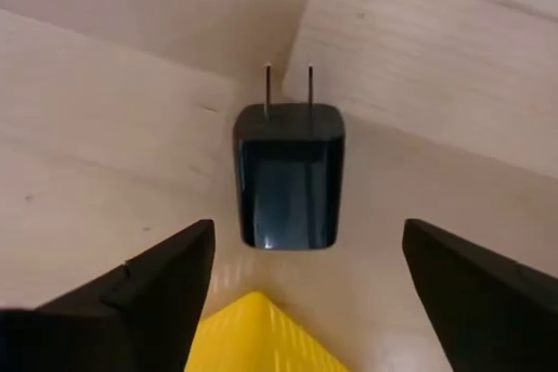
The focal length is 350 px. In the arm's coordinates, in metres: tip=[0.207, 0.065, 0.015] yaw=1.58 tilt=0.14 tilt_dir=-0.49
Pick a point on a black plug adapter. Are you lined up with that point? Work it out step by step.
Black plug adapter: at (290, 176)
Spot straight below the gripper: (315, 233)
Gap right in the image ≈ -0.008 m
Gap up in the image ≈ 0.020 m
Image right, in the arm's axes = (cos(yaw), sin(yaw)) = (cos(1.58), sin(1.58)) = (-0.009, 1.000)
Image up, in the arm's axes = (-sin(yaw), cos(yaw)) = (-1.000, -0.009)
Move = gap right × image right + gap up × image up = -0.008 × (-0.009, 1.000) + 0.020 × (-1.000, -0.009) = (-0.020, -0.008) m
Goal = tip + move = (0.207, 0.065) + (-0.020, -0.008) = (0.187, 0.057) m
Distance to move = √((-0.020)² + (-0.008)²) = 0.022 m
Lined up (within 0.02 m)? 0.022 ≥ 0.02, so no
